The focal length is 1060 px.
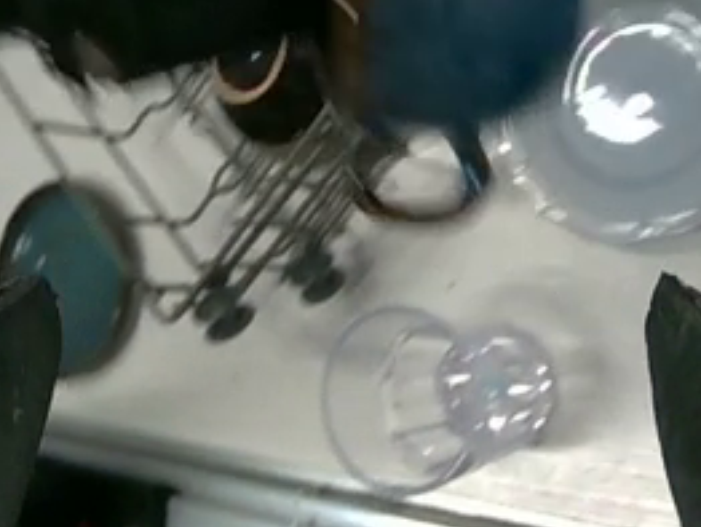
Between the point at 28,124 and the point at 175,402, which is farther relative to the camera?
the point at 28,124

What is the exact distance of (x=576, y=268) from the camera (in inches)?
20.41

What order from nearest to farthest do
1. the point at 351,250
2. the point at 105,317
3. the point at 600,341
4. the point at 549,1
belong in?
the point at 549,1, the point at 600,341, the point at 351,250, the point at 105,317

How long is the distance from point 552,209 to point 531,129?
1.69 inches

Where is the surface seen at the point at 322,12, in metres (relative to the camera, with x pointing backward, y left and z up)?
(-0.311, 0.008, 0.075)

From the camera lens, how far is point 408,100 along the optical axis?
10.86 inches

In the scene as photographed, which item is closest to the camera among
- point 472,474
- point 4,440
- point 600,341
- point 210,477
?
point 4,440

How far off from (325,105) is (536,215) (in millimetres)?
127

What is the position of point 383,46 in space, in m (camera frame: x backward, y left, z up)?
(-0.266, -0.009, 0.056)

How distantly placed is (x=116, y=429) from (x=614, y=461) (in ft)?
1.144

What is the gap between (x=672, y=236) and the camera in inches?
18.84

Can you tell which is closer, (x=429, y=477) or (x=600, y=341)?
(x=600, y=341)

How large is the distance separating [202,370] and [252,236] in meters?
0.099

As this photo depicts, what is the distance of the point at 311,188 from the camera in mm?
613

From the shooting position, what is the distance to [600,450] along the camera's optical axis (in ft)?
1.672

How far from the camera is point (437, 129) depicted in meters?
0.289

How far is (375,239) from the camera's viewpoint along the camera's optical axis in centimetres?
59.1

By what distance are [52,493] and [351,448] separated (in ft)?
0.787

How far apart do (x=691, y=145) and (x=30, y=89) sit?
1.653 ft

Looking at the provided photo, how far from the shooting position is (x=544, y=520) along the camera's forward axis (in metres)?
0.526

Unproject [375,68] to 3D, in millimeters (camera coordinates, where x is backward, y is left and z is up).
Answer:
(-270, -7, 51)

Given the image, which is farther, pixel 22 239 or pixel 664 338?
pixel 22 239

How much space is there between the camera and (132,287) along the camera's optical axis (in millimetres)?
705
